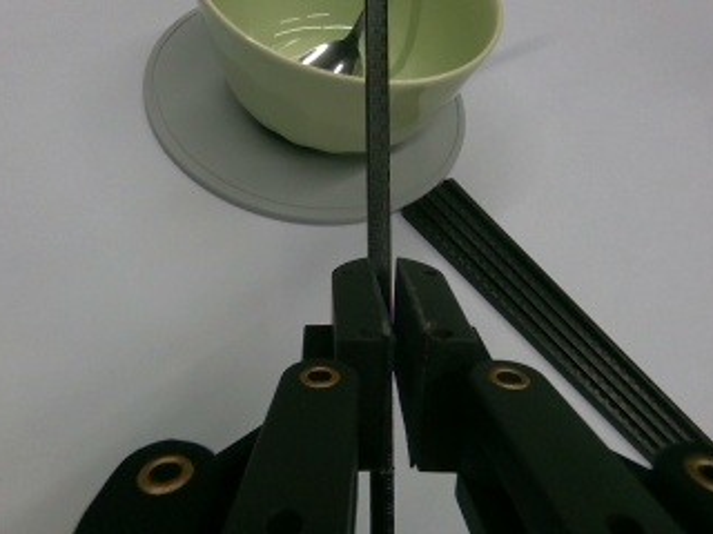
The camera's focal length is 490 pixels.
Q: Who's farther from the camera here, the black rod at (377, 143) or the spot at pixel (212, 279)?
A: spot at pixel (212, 279)
Q: What's the range from the camera to the spot at pixel (168, 119) (cm)? Leave out the unit.
A: 21.5
Q: distance from the spoon at (335, 54) to the spot at pixel (45, 297) (cm)? Leave out the unit.
A: 15.0
Q: Which sits further from the lens, the spot at pixel (45, 297) or the spoon at (335, 54)?
A: spoon at (335, 54)
Q: The spot at pixel (618, 330) — depth (cm)? Leave out the unit.
A: 21.5
Q: Judging by depth only, is the spot at pixel (700, 388) nearer to the viewer than the spot at pixel (480, 483)? True or false?
A: false
